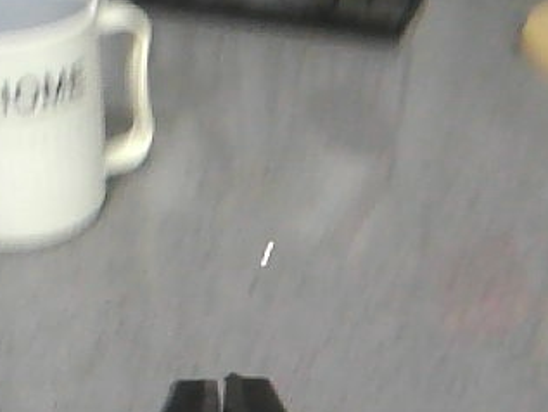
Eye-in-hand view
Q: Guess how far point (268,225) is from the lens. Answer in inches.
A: 16.1
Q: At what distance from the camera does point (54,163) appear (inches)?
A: 14.8
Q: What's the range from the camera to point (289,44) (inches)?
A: 23.7
